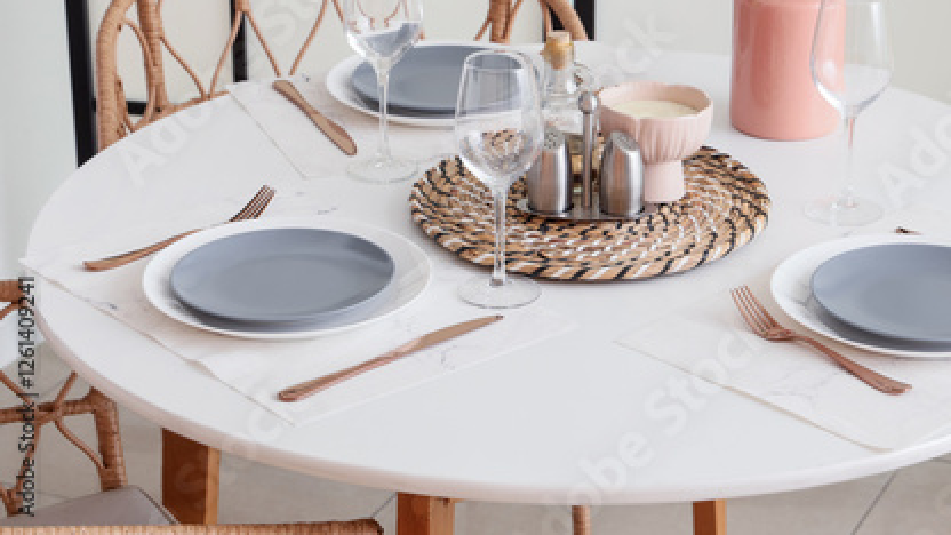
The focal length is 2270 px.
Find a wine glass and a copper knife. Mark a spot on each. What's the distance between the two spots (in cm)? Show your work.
Wine glass: at (499, 154), depth: about 197.6 cm
Copper knife: at (385, 357), depth: about 189.5 cm
Gap across the image: about 19.3 cm
Depth gap = 197.6 - 189.5 = 8.1 cm
Total distance = sqrt(gap across the image^2 + depth gap^2) = sqrt(19.3^2 + 8.1^2) = 20.9 cm
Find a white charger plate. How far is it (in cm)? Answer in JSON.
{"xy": [810, 318], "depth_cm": 196.2}
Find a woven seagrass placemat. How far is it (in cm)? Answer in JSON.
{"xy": [597, 245], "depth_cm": 211.3}
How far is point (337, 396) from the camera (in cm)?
184.7
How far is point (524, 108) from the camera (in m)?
1.96
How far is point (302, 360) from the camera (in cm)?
190.4
